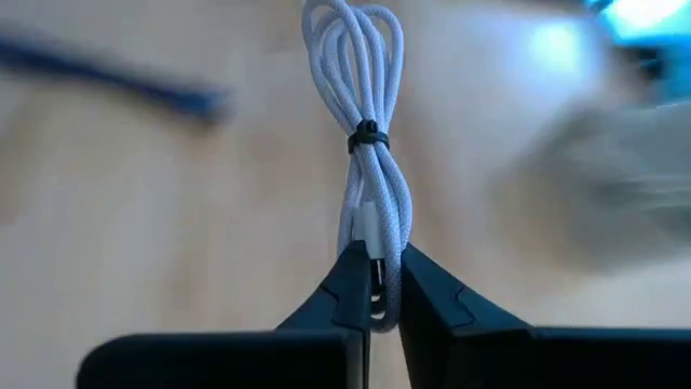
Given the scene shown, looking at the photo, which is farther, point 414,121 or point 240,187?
point 414,121

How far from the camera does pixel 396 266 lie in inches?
3.47

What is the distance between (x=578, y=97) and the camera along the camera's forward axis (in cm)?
36.7

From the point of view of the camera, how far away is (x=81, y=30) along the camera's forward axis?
250 millimetres

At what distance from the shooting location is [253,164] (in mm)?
234

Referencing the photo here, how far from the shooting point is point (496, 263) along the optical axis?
246 mm

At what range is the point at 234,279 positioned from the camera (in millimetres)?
197

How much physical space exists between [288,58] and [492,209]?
20.3 cm

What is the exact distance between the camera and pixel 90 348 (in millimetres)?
166

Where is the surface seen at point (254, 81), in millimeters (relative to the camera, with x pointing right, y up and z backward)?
(-75, 88, -268)

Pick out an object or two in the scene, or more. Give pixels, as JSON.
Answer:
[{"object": "bundled white USB cable", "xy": [362, 129]}]

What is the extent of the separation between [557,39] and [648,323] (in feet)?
1.058

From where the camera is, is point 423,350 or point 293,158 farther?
point 293,158

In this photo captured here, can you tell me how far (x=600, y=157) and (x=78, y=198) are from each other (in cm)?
34.8

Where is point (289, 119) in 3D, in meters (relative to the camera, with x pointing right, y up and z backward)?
(-0.046, 0.057, -0.259)

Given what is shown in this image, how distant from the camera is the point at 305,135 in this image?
0.256 m

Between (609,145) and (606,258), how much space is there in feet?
0.286

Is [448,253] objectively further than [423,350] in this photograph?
Yes
